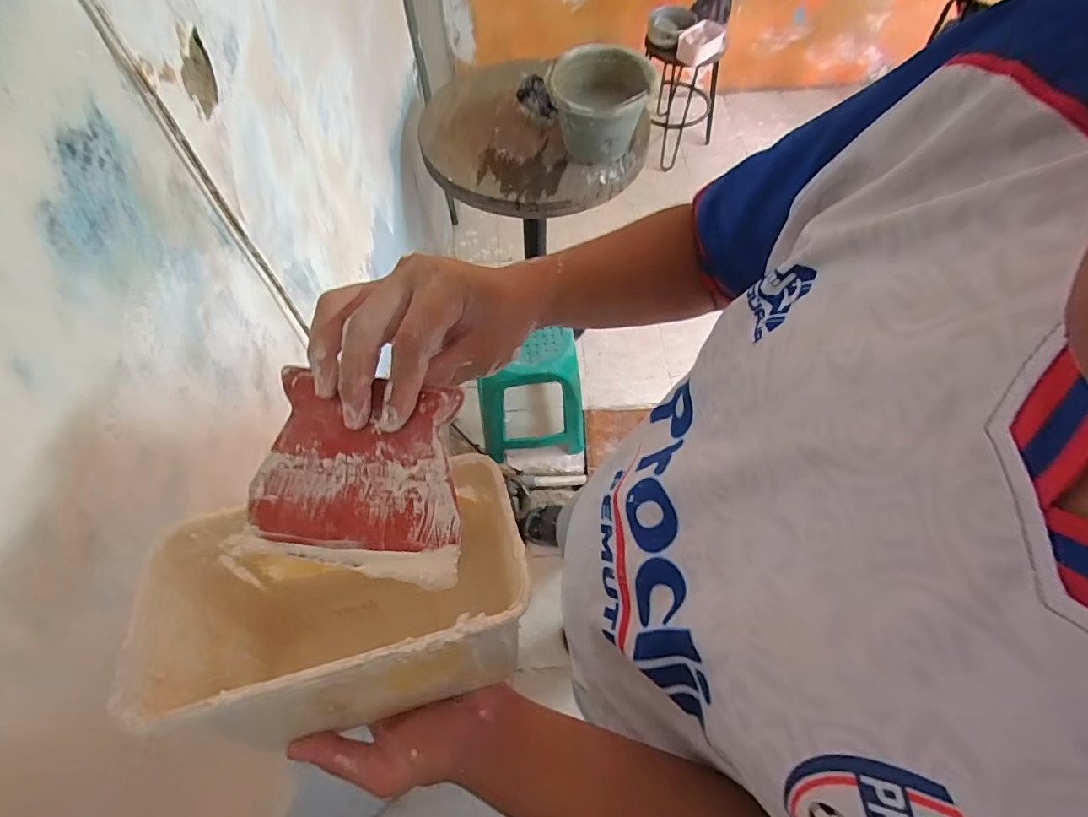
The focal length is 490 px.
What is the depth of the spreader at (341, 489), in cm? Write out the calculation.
Opposite edges: (423, 389), (423, 587)
Real size ~ 10.8 cm
Apparent size = 587 - 389 = 198 px
Depth = focal length * real size / apparent size = 490 * 10.8 / 198 = 26.7 cm
